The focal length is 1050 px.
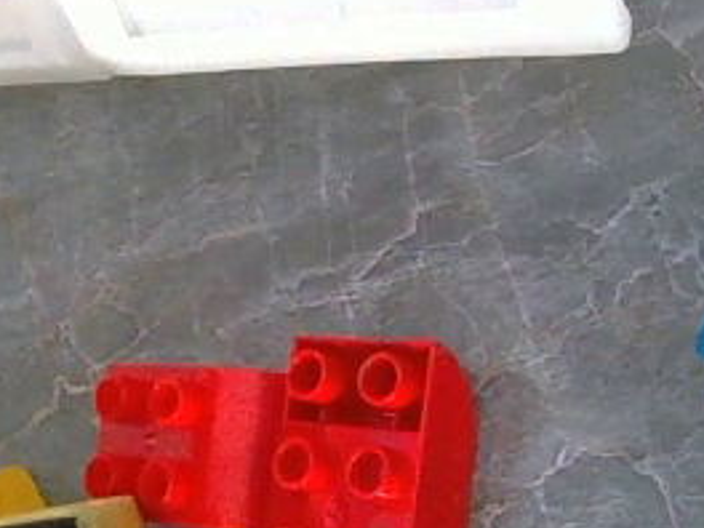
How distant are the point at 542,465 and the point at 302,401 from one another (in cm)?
4.6

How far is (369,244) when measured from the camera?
0.22 meters

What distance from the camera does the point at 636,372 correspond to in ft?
0.58

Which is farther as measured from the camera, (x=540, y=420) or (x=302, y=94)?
(x=302, y=94)

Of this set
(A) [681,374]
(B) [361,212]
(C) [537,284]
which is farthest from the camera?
(B) [361,212]

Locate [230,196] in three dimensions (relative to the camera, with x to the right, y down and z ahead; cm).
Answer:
(-2.7, -1.5, 24.4)

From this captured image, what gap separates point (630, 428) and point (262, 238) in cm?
9.6

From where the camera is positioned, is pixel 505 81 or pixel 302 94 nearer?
pixel 505 81

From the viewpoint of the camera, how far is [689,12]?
189 mm

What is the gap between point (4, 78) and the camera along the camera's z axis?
258 millimetres

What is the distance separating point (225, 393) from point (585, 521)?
0.238 ft

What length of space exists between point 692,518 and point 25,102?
0.22 meters

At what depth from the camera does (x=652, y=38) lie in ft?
0.63

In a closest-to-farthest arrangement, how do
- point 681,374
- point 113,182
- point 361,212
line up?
point 681,374
point 361,212
point 113,182

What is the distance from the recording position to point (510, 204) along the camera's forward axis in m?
0.20

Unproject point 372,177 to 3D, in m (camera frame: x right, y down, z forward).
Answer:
(0.005, -0.018, 0.222)

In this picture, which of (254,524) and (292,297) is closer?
(254,524)

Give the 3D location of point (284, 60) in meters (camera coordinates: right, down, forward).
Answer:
(-0.013, -0.038, 0.204)

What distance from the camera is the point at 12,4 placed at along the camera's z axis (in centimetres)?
23.8

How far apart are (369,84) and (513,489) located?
0.309 ft

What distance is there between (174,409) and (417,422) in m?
0.05

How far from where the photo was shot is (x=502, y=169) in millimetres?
203

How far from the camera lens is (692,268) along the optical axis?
6.92 inches
